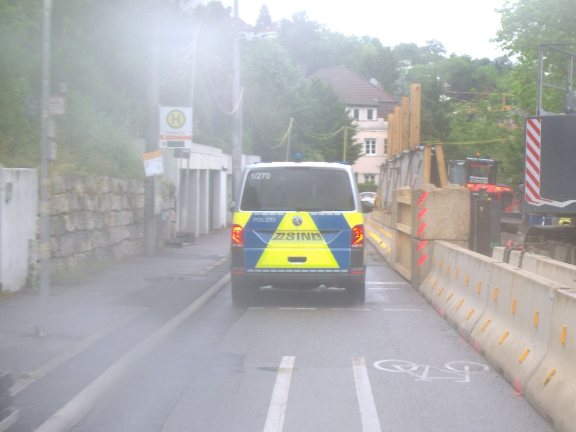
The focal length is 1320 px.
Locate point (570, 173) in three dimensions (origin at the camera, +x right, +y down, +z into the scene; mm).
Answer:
(4100, -613, 19249)

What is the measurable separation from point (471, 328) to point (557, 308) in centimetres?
383

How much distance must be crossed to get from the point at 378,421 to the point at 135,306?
7460 millimetres

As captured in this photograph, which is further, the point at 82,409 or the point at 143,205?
the point at 143,205

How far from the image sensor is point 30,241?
17.7 m

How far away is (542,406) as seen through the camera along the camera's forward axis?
30.8ft

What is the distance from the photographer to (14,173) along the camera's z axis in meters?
16.8

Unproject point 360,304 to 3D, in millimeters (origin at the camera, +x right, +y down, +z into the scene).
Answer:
(945, 1144, 17183)

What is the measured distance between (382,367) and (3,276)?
7.04m

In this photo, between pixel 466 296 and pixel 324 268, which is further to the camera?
pixel 324 268

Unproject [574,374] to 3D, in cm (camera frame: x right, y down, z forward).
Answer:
(195, 107, 903)

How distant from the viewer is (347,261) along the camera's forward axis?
1945 cm

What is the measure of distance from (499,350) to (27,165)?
27.6 feet

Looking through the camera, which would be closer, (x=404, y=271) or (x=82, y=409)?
(x=82, y=409)

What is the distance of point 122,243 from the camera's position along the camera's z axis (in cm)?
2576

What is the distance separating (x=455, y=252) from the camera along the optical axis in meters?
18.6

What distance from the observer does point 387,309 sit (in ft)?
55.3

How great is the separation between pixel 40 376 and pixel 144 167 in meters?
21.3

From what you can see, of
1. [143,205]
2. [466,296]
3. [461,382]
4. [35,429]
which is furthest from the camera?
[143,205]

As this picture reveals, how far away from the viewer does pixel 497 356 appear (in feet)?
39.2

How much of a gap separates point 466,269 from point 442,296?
2256mm

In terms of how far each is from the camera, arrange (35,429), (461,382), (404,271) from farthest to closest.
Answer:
(404,271), (461,382), (35,429)

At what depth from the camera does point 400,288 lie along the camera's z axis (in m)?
20.6
